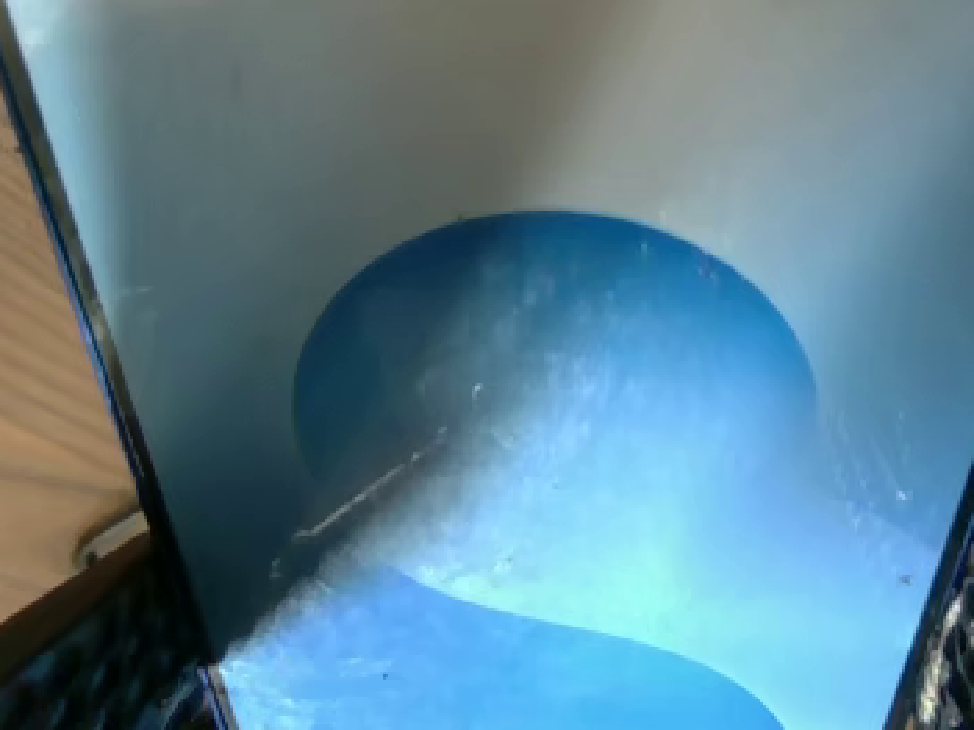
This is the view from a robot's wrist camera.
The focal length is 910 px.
[INFO] lateral and vertical TCP move to the phone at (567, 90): 0.1 centimetres to the right and 5.6 centimetres up
